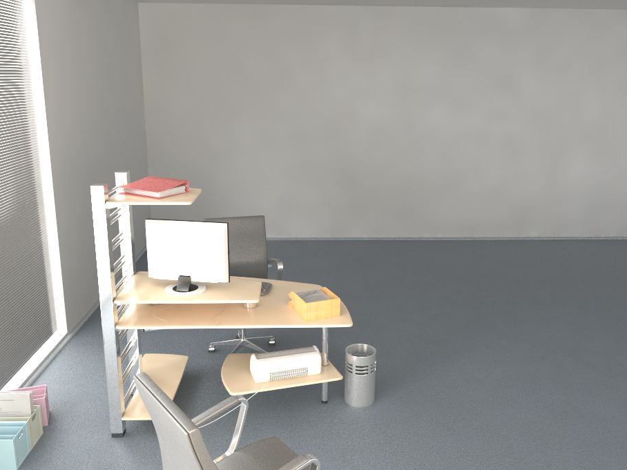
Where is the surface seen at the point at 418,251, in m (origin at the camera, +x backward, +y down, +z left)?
(-7.72, 0.21, -1.32)

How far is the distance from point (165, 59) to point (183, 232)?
4607mm

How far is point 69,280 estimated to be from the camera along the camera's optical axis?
5220mm

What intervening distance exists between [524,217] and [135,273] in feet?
19.1

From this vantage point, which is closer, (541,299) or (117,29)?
(541,299)

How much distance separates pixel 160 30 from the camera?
7.51 m

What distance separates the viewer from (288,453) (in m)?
2.73

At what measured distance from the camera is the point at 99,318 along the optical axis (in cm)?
560

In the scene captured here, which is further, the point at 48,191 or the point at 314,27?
the point at 314,27

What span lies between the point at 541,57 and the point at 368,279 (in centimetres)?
373

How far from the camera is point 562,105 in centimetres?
787

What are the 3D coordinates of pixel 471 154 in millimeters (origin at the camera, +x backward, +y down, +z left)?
(-8003, -1063, -2077)

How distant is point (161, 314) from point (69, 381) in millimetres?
1223

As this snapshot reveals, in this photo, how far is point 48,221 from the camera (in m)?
4.94

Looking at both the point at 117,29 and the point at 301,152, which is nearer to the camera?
the point at 117,29

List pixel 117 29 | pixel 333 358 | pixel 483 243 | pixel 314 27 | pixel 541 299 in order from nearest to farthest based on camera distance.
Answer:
pixel 333 358 < pixel 541 299 < pixel 117 29 < pixel 314 27 < pixel 483 243

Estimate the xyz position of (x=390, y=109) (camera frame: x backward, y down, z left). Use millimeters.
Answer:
(-7829, -1616, -991)

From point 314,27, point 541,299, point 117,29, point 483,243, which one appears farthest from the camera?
point 483,243

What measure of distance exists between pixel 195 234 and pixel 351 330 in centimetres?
214

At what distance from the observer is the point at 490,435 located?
3813 mm

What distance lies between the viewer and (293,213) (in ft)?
26.7

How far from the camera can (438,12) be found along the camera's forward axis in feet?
24.7

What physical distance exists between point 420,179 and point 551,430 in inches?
183
